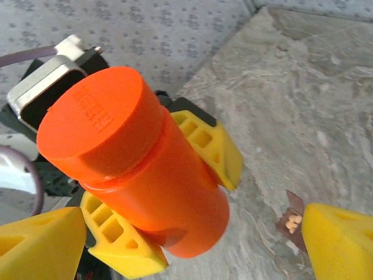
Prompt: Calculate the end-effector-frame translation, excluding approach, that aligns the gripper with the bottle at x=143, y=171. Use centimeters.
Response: 1.9 centimetres to the left; 1.1 centimetres up

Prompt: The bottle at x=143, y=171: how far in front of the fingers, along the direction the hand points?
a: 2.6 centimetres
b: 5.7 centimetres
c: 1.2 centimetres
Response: c

